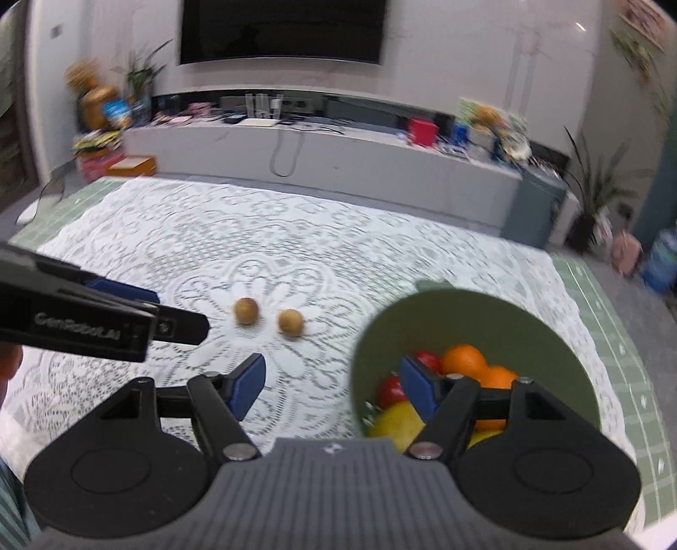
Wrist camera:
(1) Is the surface at (152, 282) or is the surface at (308, 501) the farther one from the camera? Reply in plain English.
Solution: Probably the surface at (152, 282).
(2) How far from the camera would you say the surface at (202, 255) is? Reply in plain English.
Solution: I'd estimate 39.8 centimetres.
(3) I need the actual distance from the surface at (332, 448) to the surface at (185, 288), not the on-screen one. Reply in plain English.
Solution: Around 33.4 centimetres.
(4) How far would I have to move to get from the surface at (202, 255) to the surface at (532, 490) in a straight line? Reply in plain English.
Solution: Looks like 42.3 centimetres.
(5) Estimate depth: the surface at (532, 490). Reply in plain English.
Solution: It's 3.9 centimetres away.
